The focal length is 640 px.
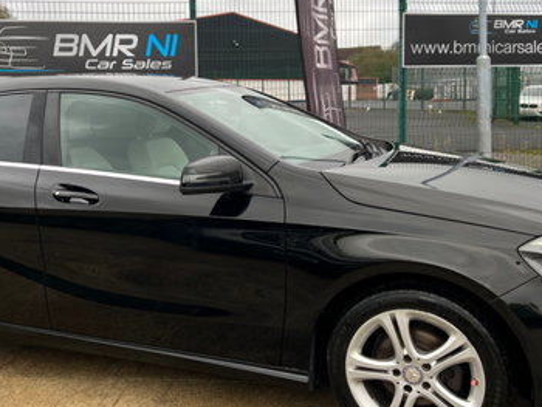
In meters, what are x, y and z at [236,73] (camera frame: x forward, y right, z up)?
(7.49, -0.41, 1.54)

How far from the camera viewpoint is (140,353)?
2948 millimetres

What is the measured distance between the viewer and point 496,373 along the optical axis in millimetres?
2450

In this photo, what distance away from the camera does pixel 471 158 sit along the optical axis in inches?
134

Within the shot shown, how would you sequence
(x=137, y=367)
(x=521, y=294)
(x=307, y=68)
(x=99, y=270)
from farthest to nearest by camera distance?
(x=307, y=68) → (x=137, y=367) → (x=99, y=270) → (x=521, y=294)

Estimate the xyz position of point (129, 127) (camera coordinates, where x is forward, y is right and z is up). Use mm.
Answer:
(3012, -681, 364)

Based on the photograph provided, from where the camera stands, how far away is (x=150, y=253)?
110 inches

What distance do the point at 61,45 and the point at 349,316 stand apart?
5.87 meters

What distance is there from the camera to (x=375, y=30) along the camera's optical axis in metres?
7.69

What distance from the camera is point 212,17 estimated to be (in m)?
7.47

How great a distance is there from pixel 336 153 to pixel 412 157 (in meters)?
0.42

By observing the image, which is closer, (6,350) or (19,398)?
(19,398)

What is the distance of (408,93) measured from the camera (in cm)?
802

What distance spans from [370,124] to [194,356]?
5.65m

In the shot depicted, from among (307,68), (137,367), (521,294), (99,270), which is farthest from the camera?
(307,68)

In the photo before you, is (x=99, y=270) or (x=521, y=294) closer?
(x=521, y=294)

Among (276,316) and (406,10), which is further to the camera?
(406,10)

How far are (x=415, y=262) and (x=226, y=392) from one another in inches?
50.1

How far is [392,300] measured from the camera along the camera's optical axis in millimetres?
2498

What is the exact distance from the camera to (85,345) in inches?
119

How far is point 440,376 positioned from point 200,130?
4.65 feet

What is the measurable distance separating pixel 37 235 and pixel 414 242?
1711mm

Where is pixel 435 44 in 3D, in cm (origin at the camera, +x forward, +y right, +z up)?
(788, 200, 195)
